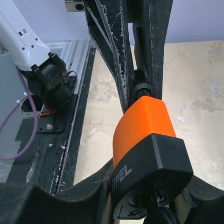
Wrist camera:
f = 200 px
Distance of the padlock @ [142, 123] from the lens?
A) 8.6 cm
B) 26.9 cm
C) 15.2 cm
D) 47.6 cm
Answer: A
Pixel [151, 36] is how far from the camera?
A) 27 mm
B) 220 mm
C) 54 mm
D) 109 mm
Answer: D
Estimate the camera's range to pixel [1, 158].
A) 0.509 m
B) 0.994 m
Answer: A
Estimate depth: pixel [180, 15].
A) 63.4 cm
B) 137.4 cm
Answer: A
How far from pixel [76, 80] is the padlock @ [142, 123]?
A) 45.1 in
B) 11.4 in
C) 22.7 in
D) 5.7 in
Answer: C
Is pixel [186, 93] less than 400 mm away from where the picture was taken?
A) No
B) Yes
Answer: A
